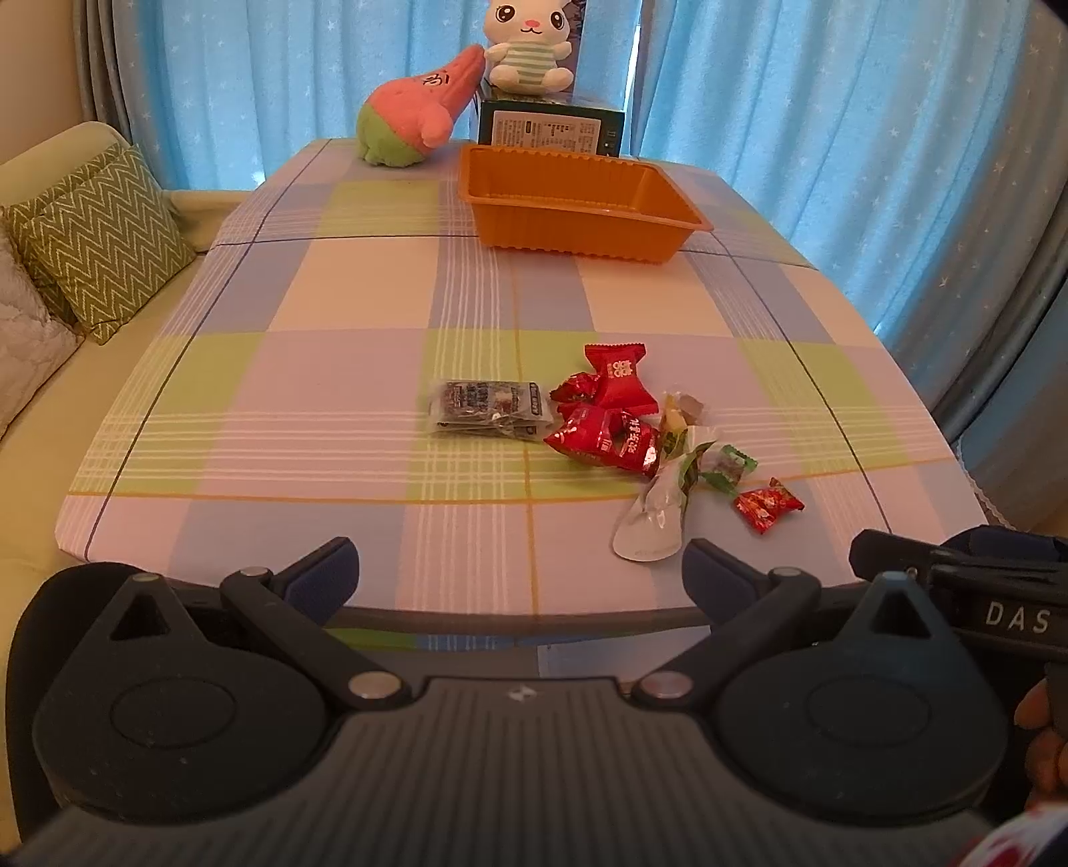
1. To focus on the pink-and-green plush located at (414, 113) instead of the small red candy located at (767, 503), should a photographer set the lens farther or nearer?
(1) farther
(2) nearer
1
2. If the green-and-silver wrapper and the dark packet located at (490, 409) are sorted by x with reverse=False, which ends up last, the dark packet located at (490, 409) or the green-and-silver wrapper?
(1) the dark packet
(2) the green-and-silver wrapper
2
3. Taking error as where the robot ended minus where it should be, in image x increasing rightward: if it should be at the pink-and-green plush located at (414, 113) but ended at the green-and-silver wrapper, is the error positive or negative?
(1) negative
(2) positive
2
